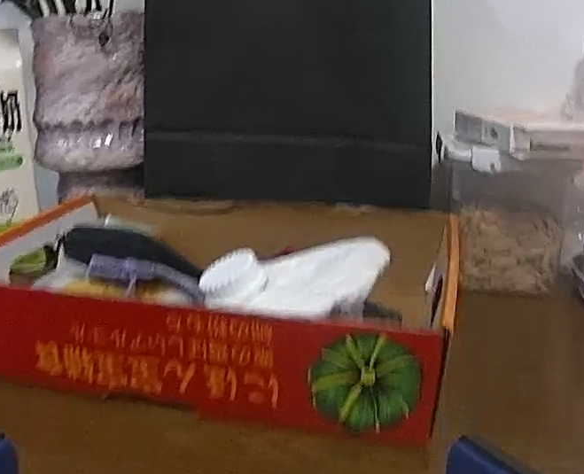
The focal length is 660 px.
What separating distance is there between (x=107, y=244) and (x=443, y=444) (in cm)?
23.5

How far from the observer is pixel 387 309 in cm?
47.6

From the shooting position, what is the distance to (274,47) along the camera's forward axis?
1.765 feet

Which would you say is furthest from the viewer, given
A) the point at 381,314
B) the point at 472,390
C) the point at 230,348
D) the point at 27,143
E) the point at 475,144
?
the point at 27,143

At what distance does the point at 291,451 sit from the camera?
33.5 centimetres

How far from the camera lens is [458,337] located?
0.47 m

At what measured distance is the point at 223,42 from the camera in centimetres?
54.8

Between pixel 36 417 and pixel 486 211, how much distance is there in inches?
15.09

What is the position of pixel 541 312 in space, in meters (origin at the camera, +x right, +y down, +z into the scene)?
(0.207, 0.059, 0.515)

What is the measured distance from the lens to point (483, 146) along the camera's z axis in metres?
0.52

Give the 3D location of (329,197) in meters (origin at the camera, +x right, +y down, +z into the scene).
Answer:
(0.031, -0.033, 0.554)

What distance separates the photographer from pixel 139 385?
1.204ft

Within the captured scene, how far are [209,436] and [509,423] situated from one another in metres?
0.17

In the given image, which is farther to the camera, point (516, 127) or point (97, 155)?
point (97, 155)

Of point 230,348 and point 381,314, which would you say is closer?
point 230,348

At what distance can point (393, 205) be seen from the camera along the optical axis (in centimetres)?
54.1

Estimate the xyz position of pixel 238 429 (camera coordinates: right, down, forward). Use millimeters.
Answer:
(-29, 106, 353)

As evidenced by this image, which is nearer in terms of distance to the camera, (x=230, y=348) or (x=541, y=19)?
(x=230, y=348)

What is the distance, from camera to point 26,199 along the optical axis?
58.9cm

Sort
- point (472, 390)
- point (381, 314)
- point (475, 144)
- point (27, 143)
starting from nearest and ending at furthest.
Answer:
point (472, 390)
point (381, 314)
point (475, 144)
point (27, 143)

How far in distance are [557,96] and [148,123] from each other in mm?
392

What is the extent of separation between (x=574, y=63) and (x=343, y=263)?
0.36 m

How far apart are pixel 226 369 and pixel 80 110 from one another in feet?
1.08
